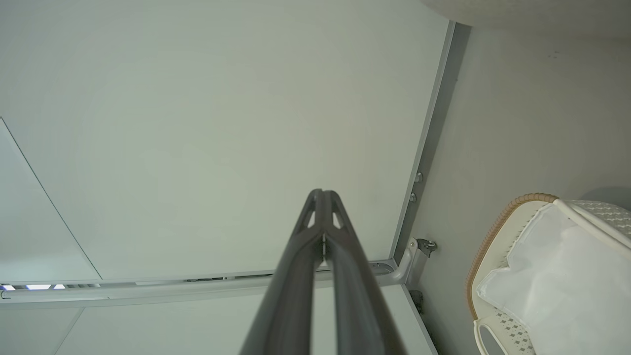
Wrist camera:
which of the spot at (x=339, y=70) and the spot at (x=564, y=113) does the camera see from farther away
That would be the spot at (x=339, y=70).
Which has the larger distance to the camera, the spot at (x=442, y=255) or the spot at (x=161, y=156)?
It's the spot at (x=442, y=255).
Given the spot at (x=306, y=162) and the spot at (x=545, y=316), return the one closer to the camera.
The spot at (x=545, y=316) is the nearer one.
